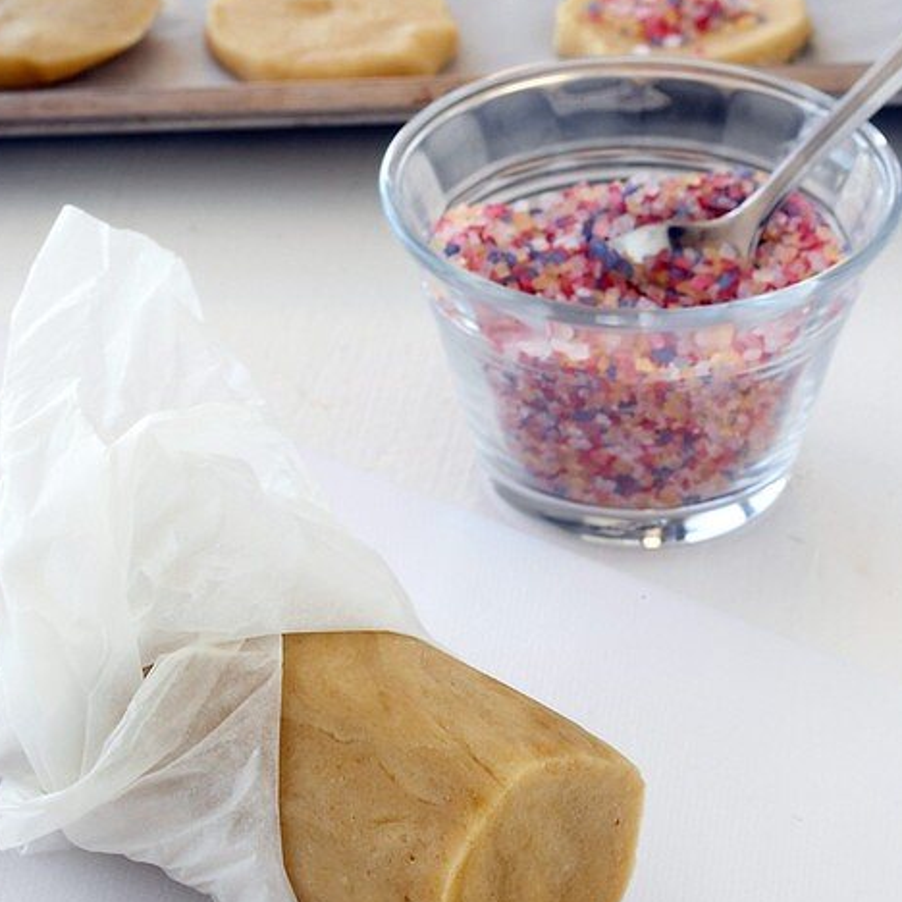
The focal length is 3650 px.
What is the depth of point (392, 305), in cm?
75.4
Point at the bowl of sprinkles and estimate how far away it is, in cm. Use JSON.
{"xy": [608, 338], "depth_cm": 64.4}
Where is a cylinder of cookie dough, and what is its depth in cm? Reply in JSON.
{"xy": [442, 812], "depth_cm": 55.4}
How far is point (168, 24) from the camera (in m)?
0.88
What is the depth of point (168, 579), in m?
0.58
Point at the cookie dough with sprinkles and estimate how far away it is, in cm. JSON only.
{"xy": [683, 12], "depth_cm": 84.2}
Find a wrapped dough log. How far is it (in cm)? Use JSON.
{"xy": [137, 623], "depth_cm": 57.6}
